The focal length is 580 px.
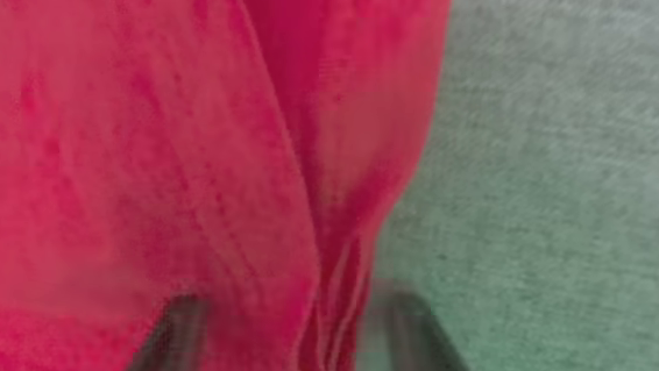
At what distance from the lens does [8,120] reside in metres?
0.100

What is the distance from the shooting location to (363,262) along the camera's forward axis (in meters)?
0.096

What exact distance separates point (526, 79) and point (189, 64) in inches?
2.03

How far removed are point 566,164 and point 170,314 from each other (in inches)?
2.66

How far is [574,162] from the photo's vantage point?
91mm

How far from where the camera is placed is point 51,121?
0.098 meters

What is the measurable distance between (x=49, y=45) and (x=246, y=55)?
3.5cm

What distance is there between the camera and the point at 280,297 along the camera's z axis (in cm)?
9.9

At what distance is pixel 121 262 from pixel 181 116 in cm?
3.0

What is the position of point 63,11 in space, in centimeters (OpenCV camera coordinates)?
(-4.3, -2.8, 9.1)

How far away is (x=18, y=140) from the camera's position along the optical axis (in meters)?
0.101

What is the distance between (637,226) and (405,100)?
41 millimetres

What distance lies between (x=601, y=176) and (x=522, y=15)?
0.027m

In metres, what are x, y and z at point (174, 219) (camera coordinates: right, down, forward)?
(-0.027, 0.006, 0.099)

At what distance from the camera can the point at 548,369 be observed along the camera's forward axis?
0.324 ft

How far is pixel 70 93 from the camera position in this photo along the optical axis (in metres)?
0.095

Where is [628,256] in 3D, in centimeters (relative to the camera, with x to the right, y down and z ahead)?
(4.7, 1.1, 9.3)

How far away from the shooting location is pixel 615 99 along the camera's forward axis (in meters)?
0.089
